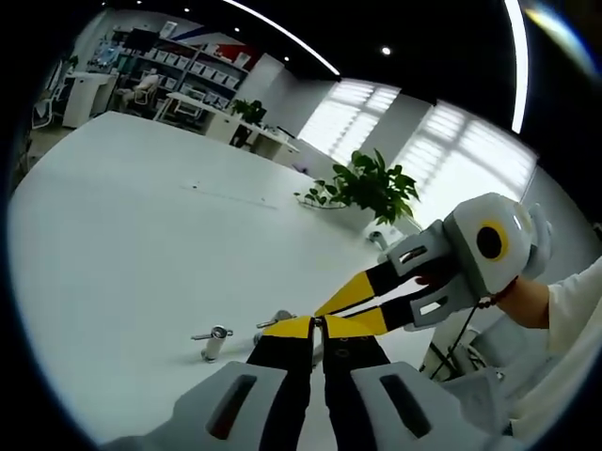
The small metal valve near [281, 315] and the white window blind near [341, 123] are 3.797 metres apart.
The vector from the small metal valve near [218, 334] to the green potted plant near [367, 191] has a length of 0.750 metres.
